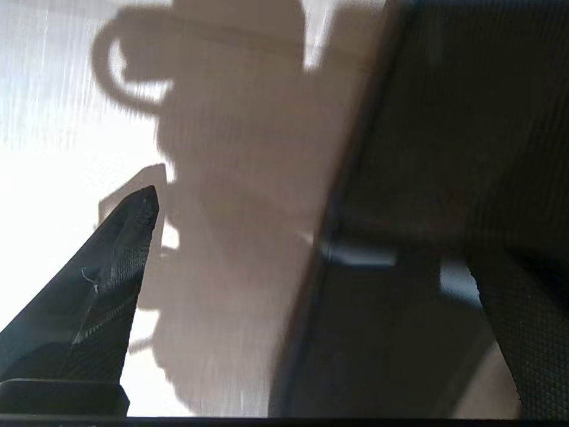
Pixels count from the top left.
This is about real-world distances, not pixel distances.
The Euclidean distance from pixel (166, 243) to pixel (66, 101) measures 6 centimetres.
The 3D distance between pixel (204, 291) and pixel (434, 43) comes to 12 centimetres.
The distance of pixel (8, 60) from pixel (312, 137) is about 10 centimetres.
